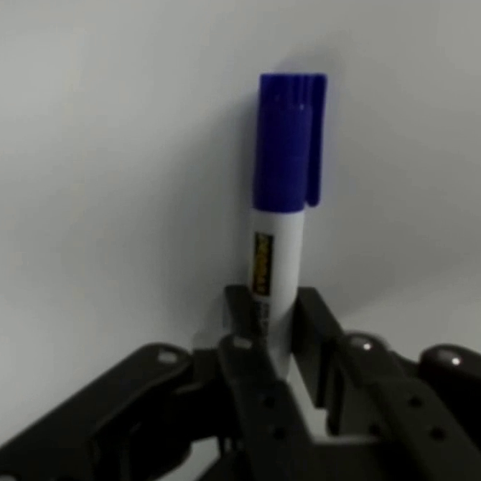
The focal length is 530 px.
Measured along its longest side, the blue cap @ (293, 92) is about 3.6 cm.
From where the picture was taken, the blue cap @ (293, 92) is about 13.6 cm away.
